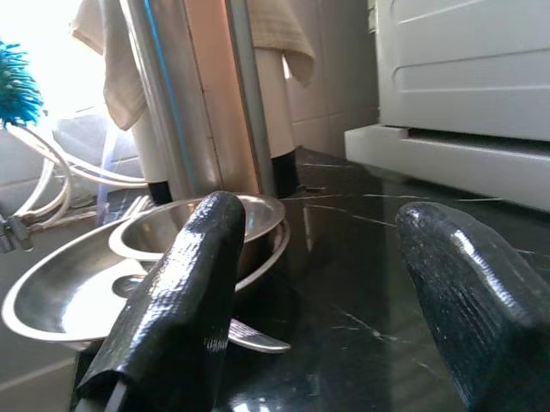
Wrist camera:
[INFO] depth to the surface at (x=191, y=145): 31.7 cm
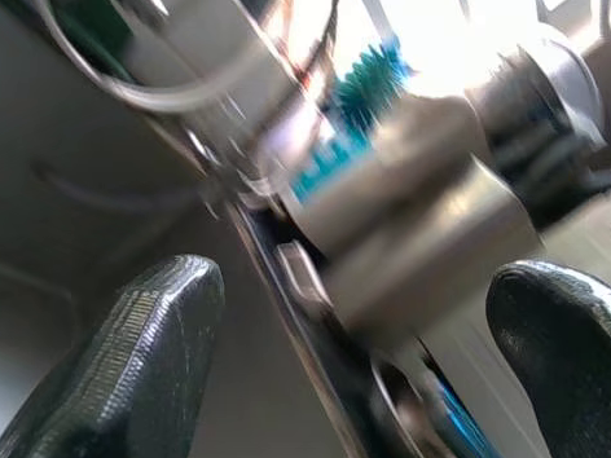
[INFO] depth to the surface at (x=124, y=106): 46.6 cm
